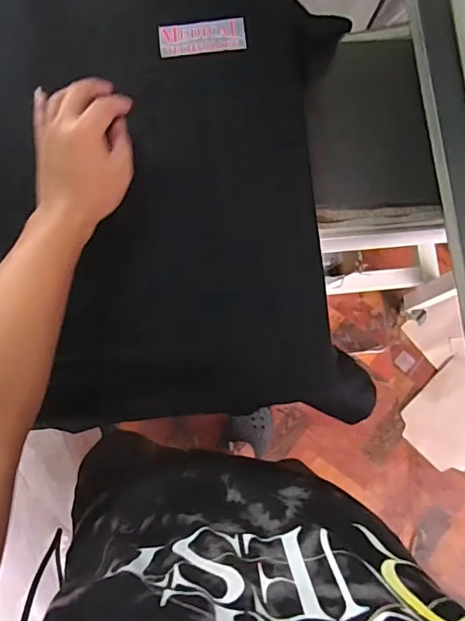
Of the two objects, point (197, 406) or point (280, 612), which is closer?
point (280, 612)

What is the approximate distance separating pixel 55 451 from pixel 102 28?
2.127ft

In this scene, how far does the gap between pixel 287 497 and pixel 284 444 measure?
885 millimetres

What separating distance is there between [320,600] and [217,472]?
181mm

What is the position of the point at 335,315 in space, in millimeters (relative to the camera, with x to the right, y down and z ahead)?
(270, 16, 1359)

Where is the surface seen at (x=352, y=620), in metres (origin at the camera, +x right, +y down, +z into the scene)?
(0.060, 0.156, 0.250)

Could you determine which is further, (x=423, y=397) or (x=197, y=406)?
(x=423, y=397)

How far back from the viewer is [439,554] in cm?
131.2

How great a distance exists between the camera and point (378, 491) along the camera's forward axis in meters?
1.310

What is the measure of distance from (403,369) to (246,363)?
96.4 centimetres

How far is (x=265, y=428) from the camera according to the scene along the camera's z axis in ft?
4.155

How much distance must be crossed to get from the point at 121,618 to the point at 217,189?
0.407 m

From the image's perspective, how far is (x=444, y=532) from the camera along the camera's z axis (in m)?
1.309

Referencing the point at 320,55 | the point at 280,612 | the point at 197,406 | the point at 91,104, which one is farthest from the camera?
the point at 320,55

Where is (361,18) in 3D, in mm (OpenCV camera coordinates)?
(263, -607, 1087)

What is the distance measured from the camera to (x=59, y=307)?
0.404 metres

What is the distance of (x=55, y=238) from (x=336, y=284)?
0.812 meters

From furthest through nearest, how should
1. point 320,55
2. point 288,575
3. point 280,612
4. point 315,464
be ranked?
point 315,464, point 320,55, point 288,575, point 280,612

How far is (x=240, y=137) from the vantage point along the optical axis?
0.524 m

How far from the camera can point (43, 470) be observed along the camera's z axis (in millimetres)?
739

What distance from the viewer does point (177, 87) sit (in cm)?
53.0

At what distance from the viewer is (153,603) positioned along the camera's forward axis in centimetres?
22.3

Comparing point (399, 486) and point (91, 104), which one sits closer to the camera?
point (91, 104)
